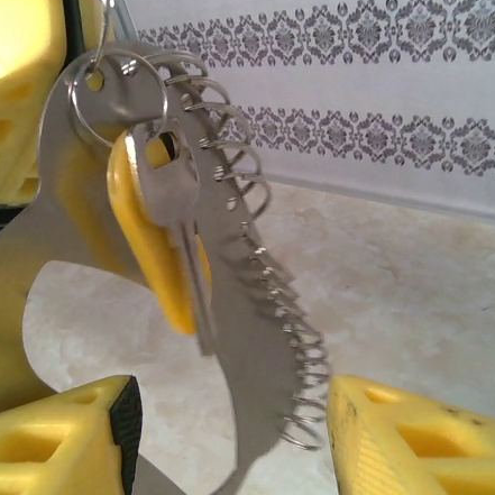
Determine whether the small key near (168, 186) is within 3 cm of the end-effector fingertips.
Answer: No
